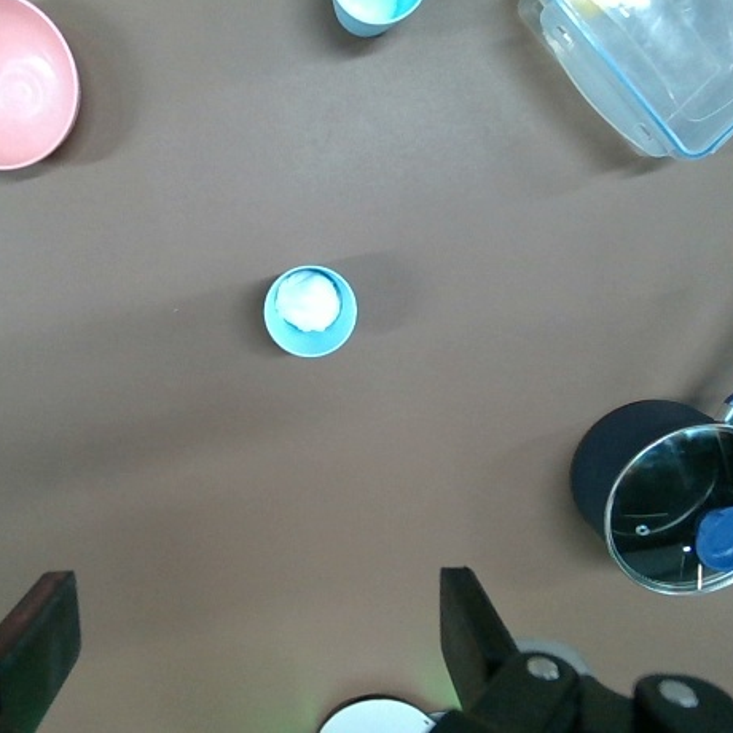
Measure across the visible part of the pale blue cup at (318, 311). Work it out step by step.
True size: about 8.4 cm
Edges: (263, 311), (356, 311)
Size in pixels = 356 - 263 = 93 px
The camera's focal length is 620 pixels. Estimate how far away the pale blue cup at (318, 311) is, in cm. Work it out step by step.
Depth = focal length * true size / size in pixels = 620 * 8.4 / 93 = 56.0 cm
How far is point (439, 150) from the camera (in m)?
0.555
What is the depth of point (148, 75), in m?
0.536
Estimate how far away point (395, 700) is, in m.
0.699
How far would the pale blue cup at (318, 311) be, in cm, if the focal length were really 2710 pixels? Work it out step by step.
Depth = focal length * true size / size in pixels = 2710 * 8.4 / 93 = 244.8 cm
